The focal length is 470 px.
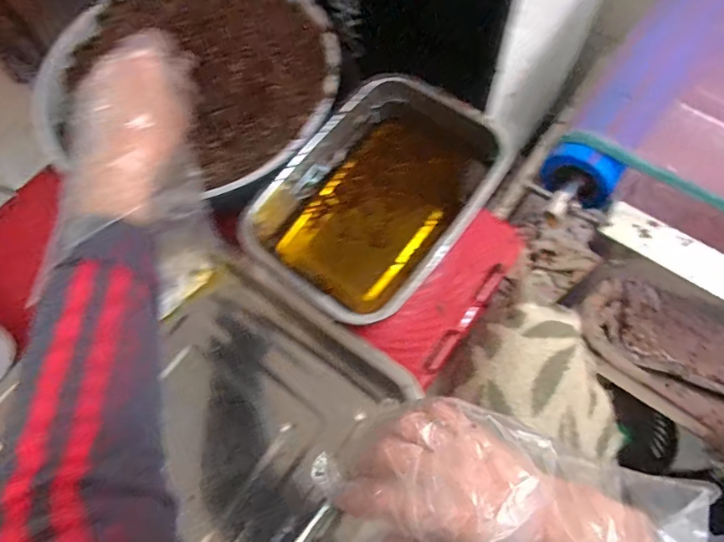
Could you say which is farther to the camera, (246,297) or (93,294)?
(246,297)

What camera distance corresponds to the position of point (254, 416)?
0.399 m

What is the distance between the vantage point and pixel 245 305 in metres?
0.413

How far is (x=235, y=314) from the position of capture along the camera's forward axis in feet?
1.362

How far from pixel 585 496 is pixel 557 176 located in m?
0.297

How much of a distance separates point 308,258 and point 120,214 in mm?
165

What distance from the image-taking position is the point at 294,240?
0.424m

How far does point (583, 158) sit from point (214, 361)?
380 millimetres

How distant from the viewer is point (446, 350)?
399mm

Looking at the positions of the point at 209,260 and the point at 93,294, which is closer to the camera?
the point at 93,294

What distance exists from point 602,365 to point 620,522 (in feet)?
1.149

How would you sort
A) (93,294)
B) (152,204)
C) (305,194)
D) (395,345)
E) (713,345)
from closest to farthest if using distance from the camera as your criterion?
(93,294) < (152,204) < (395,345) < (305,194) < (713,345)

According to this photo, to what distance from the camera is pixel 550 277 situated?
628 millimetres

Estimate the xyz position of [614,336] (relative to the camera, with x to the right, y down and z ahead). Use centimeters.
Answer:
(32.0, 8.3, 59.2)

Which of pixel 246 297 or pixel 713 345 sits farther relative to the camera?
pixel 713 345

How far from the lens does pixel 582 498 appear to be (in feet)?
0.885

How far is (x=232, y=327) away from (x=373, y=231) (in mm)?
152

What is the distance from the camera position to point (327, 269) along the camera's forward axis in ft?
1.373

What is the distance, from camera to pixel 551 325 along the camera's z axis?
1.339 ft

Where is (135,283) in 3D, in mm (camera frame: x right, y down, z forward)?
(-140, 7, 292)

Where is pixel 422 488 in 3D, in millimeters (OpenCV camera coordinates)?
(33, 121, 261)

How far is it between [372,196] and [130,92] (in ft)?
0.697

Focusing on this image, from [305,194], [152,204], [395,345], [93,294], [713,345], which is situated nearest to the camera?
[93,294]
